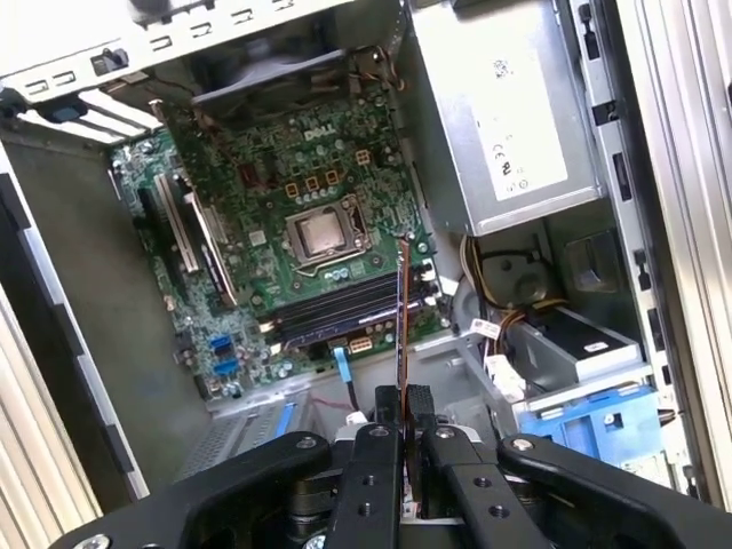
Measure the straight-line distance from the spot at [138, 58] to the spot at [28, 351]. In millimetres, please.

Around 176 mm.

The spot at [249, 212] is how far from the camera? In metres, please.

Around 0.399 m.

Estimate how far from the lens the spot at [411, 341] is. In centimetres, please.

Around 42.3 cm.

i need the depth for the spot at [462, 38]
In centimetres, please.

Around 24.6 cm.

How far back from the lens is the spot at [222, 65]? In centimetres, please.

Around 25.1 cm.

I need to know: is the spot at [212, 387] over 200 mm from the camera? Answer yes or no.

Yes.

